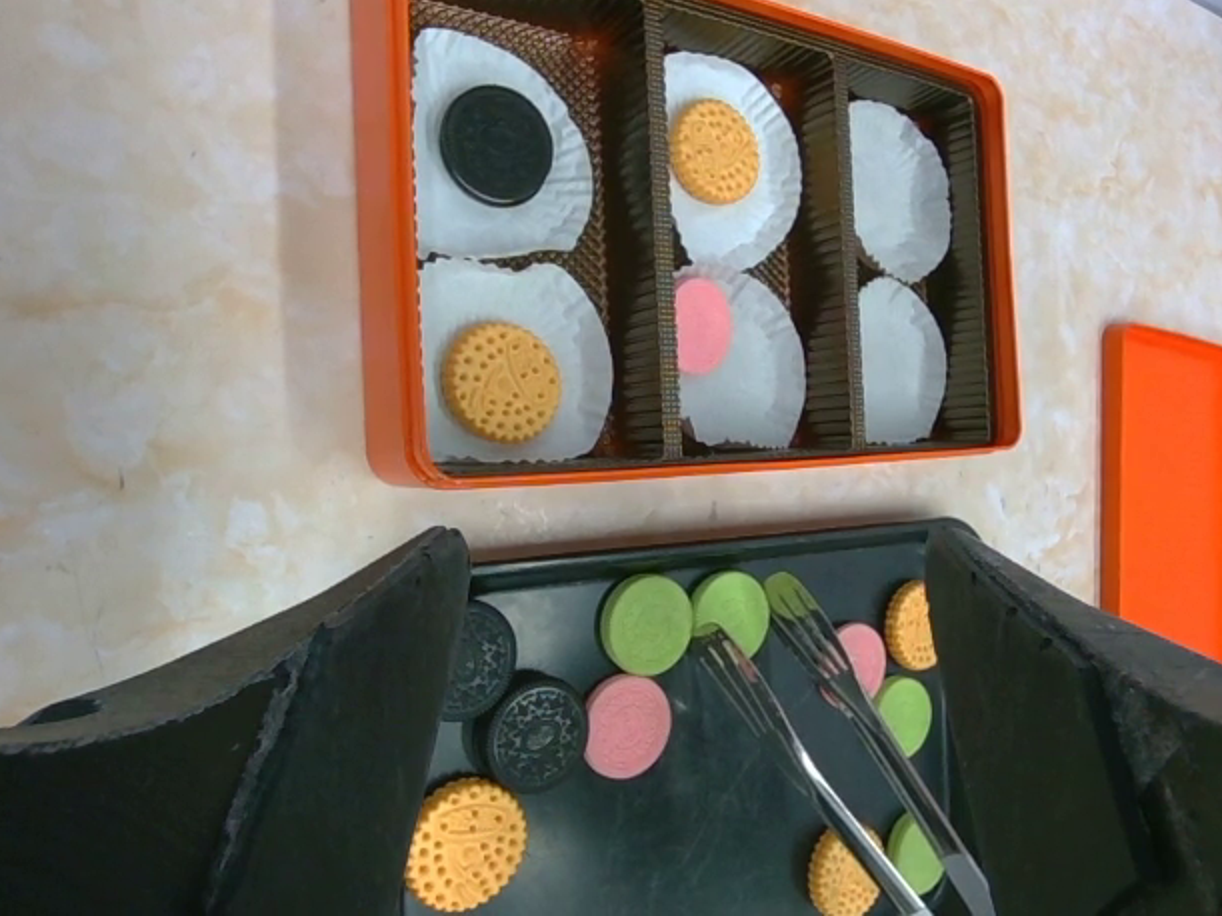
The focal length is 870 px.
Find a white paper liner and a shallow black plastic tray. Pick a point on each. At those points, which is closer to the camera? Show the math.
White paper liner: pixel (475, 231), depth ≈ 34.3 cm
Shallow black plastic tray: pixel (681, 841), depth ≈ 39.7 cm
Depths: 34.3 < 39.7
Closer to the camera: white paper liner
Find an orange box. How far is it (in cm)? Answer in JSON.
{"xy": [645, 451], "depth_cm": 35.7}
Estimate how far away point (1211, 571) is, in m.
0.690
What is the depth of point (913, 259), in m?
0.468
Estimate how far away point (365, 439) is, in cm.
32.5
